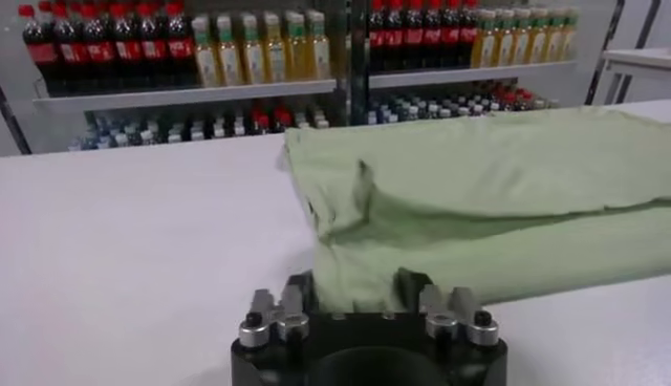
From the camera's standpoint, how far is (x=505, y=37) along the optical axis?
49.76 inches

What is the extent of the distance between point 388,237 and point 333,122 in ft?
3.373

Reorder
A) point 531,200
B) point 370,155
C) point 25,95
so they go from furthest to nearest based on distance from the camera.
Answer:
point 25,95
point 370,155
point 531,200

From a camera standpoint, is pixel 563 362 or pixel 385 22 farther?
pixel 385 22

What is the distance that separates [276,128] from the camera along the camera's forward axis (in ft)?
4.024

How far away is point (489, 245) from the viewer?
10.88 inches

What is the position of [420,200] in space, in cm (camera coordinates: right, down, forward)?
(7.9, 0.2, 32.0)

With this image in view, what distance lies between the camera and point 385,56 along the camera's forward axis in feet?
3.950

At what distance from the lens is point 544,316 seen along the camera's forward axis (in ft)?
0.707

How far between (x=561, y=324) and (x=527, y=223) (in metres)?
0.113

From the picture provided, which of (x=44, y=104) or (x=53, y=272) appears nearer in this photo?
(x=53, y=272)

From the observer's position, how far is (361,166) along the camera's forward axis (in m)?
0.369

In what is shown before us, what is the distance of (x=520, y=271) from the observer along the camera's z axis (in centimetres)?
24.7

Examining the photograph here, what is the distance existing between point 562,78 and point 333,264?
1.624 meters

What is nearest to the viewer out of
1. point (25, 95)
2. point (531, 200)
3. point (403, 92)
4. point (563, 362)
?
point (563, 362)

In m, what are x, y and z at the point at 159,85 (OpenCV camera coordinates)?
(-0.544, -0.350, 1.063)

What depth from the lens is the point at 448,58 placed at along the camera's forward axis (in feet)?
4.152

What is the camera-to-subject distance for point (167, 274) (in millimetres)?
249

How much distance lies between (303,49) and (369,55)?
226 mm

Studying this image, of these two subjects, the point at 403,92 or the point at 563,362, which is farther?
the point at 403,92

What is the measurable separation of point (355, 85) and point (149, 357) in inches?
40.62

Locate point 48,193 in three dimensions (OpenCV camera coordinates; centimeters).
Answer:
(-29.2, -0.5, 34.9)

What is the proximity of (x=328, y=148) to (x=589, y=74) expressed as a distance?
1407 mm
